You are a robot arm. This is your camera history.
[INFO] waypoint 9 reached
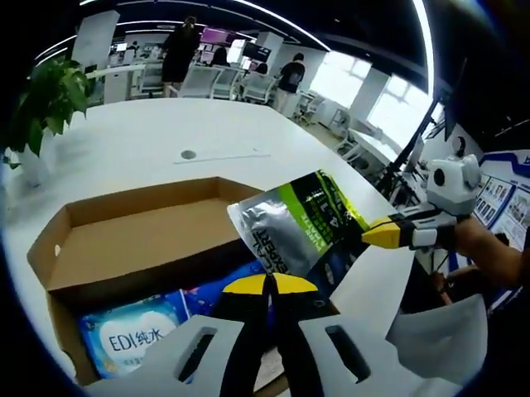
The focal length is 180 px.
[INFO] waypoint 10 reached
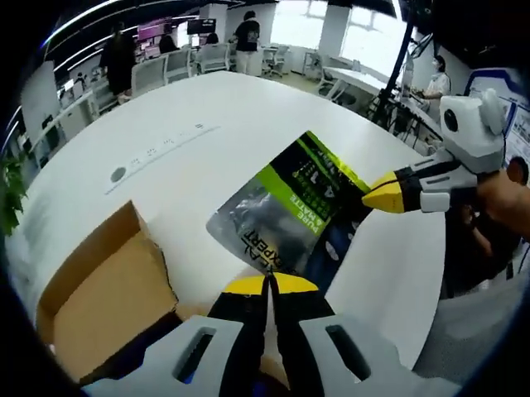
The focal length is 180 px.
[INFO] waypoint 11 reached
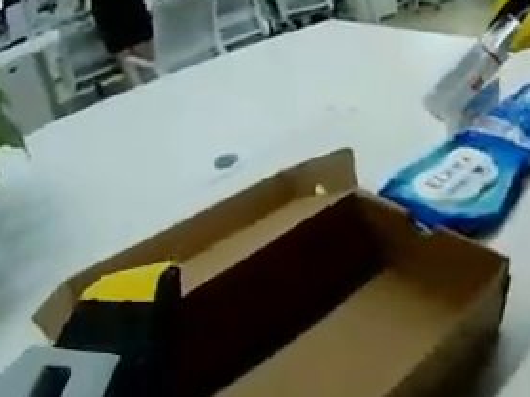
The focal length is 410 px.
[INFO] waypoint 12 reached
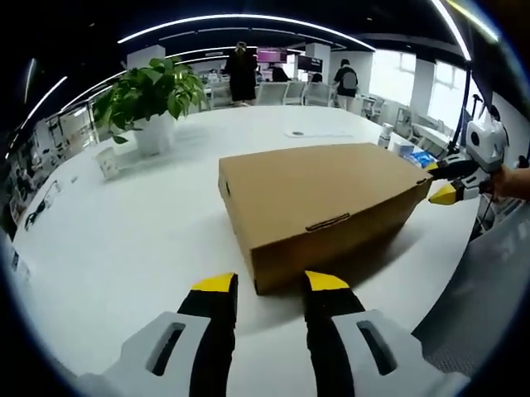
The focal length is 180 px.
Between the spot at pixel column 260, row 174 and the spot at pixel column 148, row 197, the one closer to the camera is the spot at pixel column 260, row 174.
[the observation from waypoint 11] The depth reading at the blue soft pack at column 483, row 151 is 42.7 cm.
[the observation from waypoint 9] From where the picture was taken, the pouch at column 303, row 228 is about 15.3 cm away.
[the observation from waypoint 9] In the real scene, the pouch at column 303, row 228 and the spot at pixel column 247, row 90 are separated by 333.1 cm, point to point.
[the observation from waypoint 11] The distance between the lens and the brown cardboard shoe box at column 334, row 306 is 35.9 cm.
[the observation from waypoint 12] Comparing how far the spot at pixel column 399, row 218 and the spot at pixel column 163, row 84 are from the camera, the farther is the spot at pixel column 163, row 84.
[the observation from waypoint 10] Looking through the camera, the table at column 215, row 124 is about 36.5 cm away.
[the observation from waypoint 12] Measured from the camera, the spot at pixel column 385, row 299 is 15.6 cm away.
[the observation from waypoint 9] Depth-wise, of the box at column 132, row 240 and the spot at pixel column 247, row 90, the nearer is the box at column 132, row 240.
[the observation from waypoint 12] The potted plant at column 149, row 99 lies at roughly 31.5 cm from the camera.
